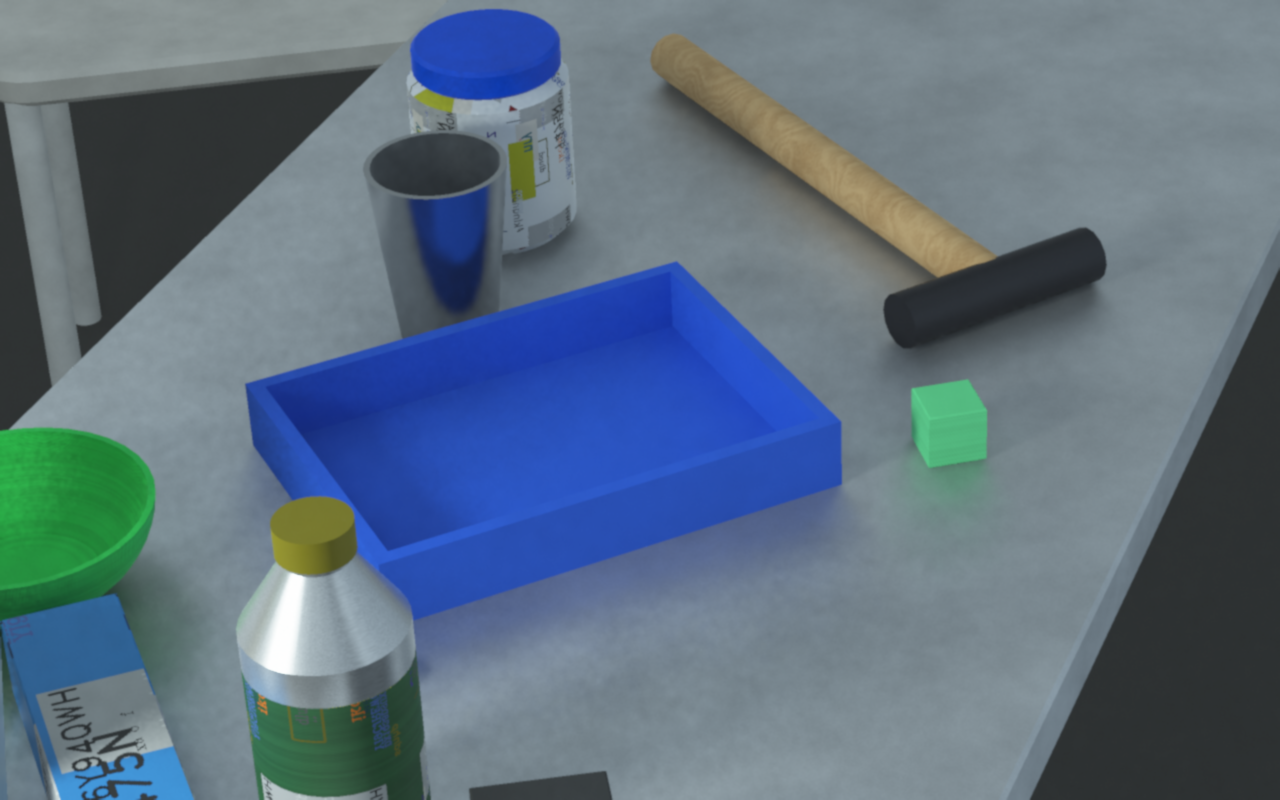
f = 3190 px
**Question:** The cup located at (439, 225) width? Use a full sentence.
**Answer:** The physical width of the cup located at (439, 225) comes out to 6 cm.

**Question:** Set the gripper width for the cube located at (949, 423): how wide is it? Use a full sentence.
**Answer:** To fit around the cube located at (949, 423), the fingers should spread 3 cm.

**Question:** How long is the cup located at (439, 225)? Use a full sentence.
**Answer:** The longest side of the cup located at (439, 225) is approximately 9 cm.

